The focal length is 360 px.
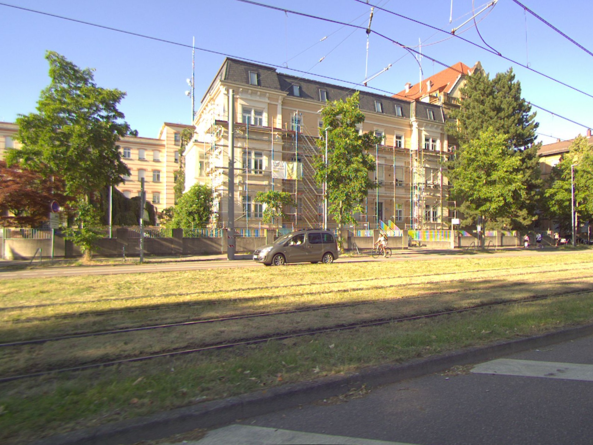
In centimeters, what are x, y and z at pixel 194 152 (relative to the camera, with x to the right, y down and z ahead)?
(-1055, -689, 3838)

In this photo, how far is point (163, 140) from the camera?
7340cm

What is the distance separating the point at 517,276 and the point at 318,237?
9601 millimetres

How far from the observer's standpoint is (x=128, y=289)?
9960mm

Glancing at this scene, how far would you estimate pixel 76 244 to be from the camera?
23.4 metres

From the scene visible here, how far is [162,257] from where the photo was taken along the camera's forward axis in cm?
2270

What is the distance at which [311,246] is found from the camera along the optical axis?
732 inches

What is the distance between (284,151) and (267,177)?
3.10 metres

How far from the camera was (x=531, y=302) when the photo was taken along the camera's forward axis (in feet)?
24.6

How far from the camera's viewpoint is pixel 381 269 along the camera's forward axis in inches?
568

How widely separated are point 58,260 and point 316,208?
84.8ft

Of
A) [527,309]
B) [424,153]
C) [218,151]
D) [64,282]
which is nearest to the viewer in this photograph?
[527,309]

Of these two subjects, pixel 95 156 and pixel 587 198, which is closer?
pixel 95 156

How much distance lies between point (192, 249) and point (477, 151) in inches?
997

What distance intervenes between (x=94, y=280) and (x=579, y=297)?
13.0 metres

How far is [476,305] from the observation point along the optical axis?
7.23m

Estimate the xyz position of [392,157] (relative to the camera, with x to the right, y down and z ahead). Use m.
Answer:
(12.01, -7.83, 44.94)

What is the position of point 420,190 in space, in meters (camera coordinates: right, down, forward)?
(15.95, -3.90, 46.15)

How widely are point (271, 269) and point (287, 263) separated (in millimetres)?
3794

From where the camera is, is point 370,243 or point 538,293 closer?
point 538,293

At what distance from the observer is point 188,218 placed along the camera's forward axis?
33453 mm

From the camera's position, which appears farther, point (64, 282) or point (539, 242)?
point (539, 242)

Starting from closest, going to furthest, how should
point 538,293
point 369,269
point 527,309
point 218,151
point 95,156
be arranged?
point 527,309 → point 538,293 → point 369,269 → point 95,156 → point 218,151
